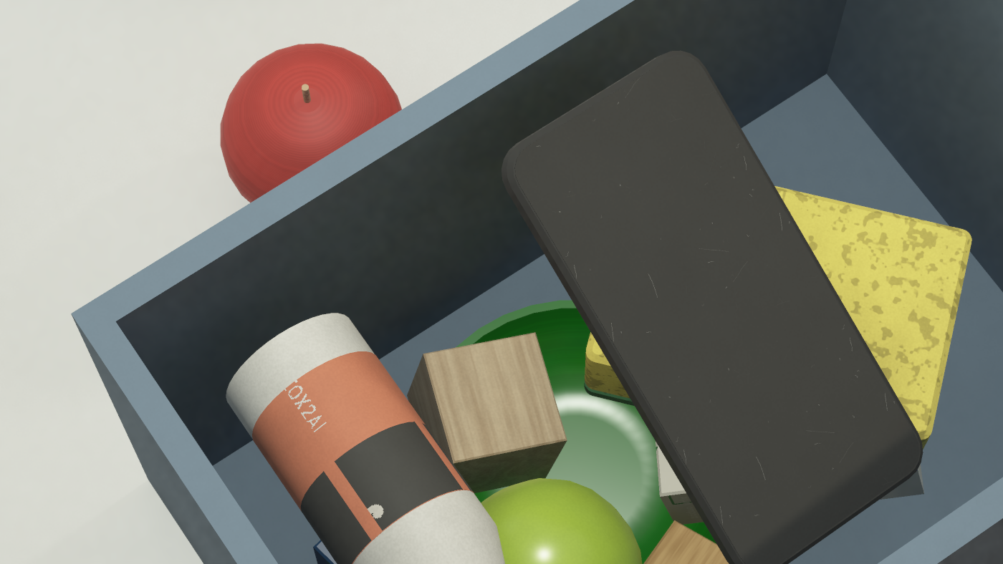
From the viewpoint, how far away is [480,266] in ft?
2.909

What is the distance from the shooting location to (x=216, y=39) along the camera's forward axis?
3.125 feet

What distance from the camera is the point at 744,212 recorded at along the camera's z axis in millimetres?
751

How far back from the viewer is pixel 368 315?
858mm

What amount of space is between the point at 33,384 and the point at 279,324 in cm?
13.3

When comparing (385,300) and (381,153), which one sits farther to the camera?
(385,300)

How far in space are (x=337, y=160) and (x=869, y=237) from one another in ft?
0.556

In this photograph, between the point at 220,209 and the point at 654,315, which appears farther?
the point at 220,209

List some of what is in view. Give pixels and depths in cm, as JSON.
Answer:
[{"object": "phone", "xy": [713, 311], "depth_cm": 74.6}]

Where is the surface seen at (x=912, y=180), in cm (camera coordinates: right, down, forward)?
(15.0, -3.7, 92.8)

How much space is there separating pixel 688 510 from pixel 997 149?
0.521 ft

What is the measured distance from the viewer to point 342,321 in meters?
0.753

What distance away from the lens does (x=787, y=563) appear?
749 millimetres

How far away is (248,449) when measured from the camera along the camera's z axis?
89.2cm

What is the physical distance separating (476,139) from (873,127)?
207mm

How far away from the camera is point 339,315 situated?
75.5 centimetres

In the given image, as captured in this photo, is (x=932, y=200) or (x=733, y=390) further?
(x=932, y=200)

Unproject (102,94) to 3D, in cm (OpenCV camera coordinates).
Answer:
(-14.9, -7.0, 94.4)
